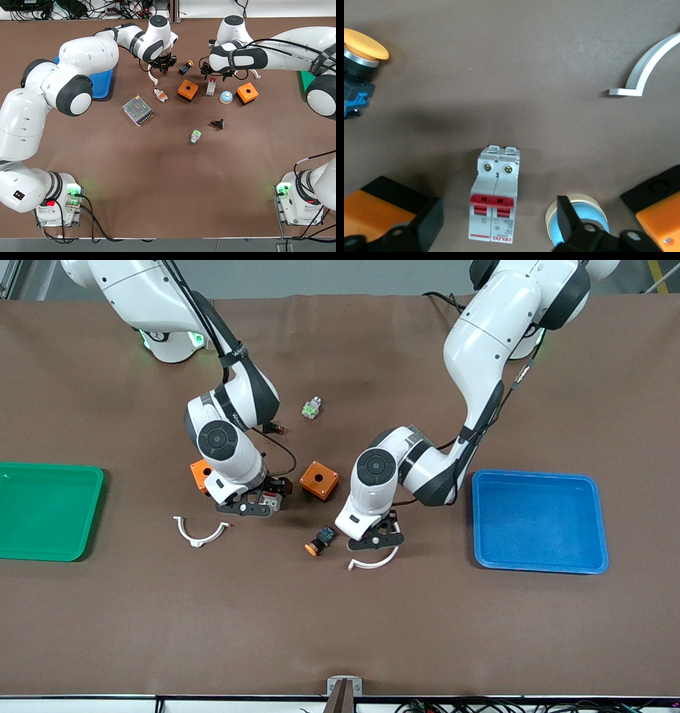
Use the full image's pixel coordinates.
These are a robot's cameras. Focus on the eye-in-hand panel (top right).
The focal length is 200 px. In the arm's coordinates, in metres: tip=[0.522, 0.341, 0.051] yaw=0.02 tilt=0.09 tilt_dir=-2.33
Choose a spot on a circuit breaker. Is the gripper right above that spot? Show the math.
Circuit breaker: at (494, 197)
Spot straight below the gripper: (499, 200)
Error right in the picture ≈ -0.002 m
Error up in the picture ≈ 0.010 m
Picture right, in the arm's axes = (cos(yaw), sin(yaw)) = (cos(0.02), sin(0.02)) = (1.000, 0.020)
Picture up, in the arm's axes = (-sin(yaw), cos(yaw)) = (-0.020, 1.000)
Move = error right · picture right + error up · picture up = -0.002 · (1.000, 0.020) + 0.010 · (-0.020, 1.000) = (-0.002, 0.010) m
New position = tip + move = (0.522, 0.341) + (-0.002, 0.010) = (0.520, 0.351) m
Length of the move = √((-0.002)² + 0.010²) = 0.010 m
Lined up (within 0.02 m)? 0.010 < 0.02, so yes
